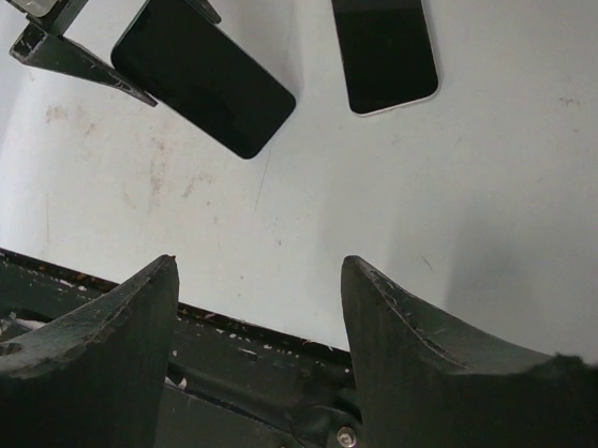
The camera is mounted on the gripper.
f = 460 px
**Question:** Sanity check: how long is the plain dark phone at [175, 54] really (inches)?
**Answer:** 5.6 inches

**Question:** Looking at the picture, what's the actual width of the plain dark phone at [175, 54] (inches)?
**Answer:** 2.7 inches

**Question:** Work out how far the plain dark phone at [175, 54] is from the camera's viewpoint. (Unit: inches)
**Answer:** 13.4 inches

